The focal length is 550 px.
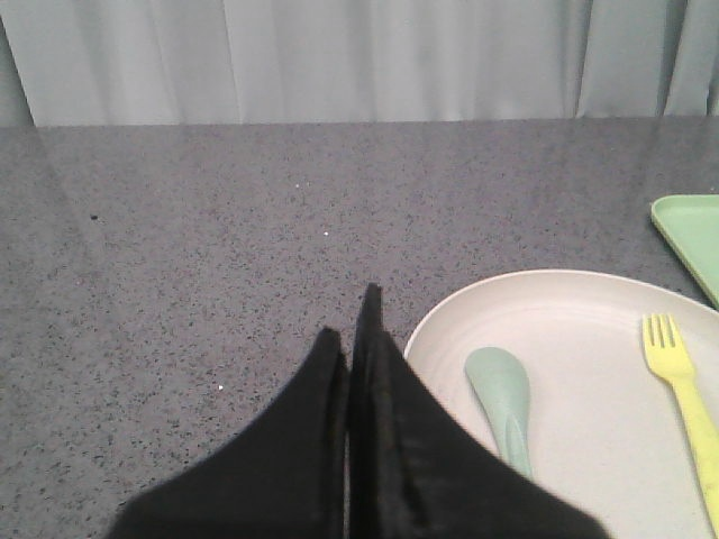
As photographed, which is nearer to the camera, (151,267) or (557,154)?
(151,267)

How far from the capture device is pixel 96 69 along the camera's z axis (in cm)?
72.9

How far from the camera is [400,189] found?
58.6 centimetres

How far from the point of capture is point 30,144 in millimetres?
733

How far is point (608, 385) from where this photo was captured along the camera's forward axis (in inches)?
13.72

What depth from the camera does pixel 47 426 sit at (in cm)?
34.2

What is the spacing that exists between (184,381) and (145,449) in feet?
0.174

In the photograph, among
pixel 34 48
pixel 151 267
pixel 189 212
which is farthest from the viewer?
pixel 34 48

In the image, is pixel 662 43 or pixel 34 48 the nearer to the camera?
pixel 662 43

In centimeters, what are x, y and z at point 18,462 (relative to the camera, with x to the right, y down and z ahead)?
(-19.8, 12.6, 32.1)

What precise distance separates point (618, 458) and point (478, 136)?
0.466 meters

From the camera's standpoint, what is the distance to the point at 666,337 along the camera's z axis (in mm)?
366

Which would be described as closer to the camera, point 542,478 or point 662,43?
point 542,478

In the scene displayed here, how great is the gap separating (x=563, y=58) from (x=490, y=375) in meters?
0.501

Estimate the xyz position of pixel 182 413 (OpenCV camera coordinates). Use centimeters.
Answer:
(-11.1, 10.6, 34.5)

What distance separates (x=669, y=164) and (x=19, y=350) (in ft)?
2.102

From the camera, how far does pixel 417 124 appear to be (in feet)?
2.433

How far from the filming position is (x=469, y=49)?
691mm

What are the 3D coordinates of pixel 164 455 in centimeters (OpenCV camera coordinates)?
(-11.3, 12.2, 32.1)

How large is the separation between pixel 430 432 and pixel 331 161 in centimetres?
58.8

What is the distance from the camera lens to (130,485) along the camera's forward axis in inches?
12.05

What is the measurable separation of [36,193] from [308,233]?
0.322 meters

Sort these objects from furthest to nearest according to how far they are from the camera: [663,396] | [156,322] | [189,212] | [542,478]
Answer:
[189,212], [156,322], [663,396], [542,478]
